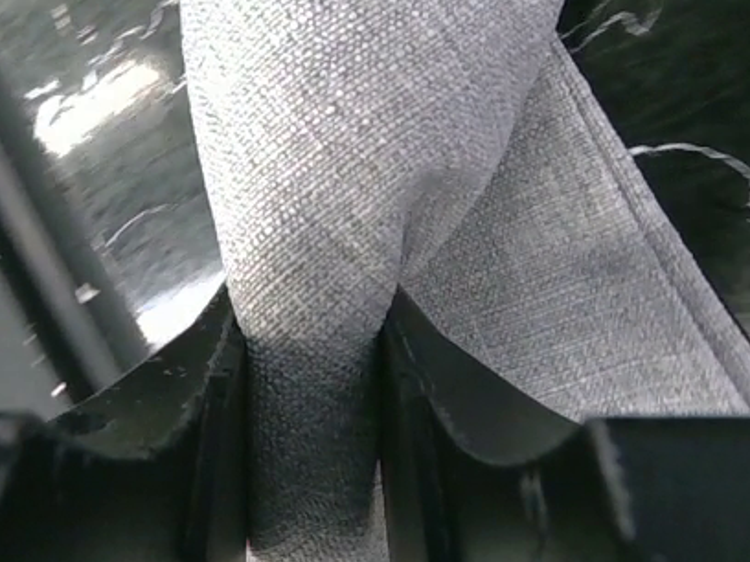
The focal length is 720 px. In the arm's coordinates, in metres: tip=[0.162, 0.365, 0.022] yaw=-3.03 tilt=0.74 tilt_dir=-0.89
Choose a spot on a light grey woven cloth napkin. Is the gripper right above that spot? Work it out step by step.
Light grey woven cloth napkin: at (399, 123)
Spot straight below the gripper: (340, 271)
Gap right in the picture: about 0.026 m
Gap up in the picture: about 0.039 m
Picture right, in the arm's axes = (cos(yaw), sin(yaw)) = (cos(-3.03), sin(-3.03)) = (-0.994, -0.111)
Picture up, in the arm's axes = (-sin(yaw), cos(yaw)) = (0.111, -0.994)
Move = gap right * picture right + gap up * picture up = 0.026 * (-0.994, -0.111) + 0.039 * (0.111, -0.994) = (-0.022, -0.042) m
Target = tip + move = (0.162, 0.365) + (-0.022, -0.042) = (0.140, 0.323) m
Distance to move = sqrt((-0.022)^2 + (-0.042)^2) = 0.047 m
Lined up (within 0.02 m)? 0.047 >= 0.02, so no
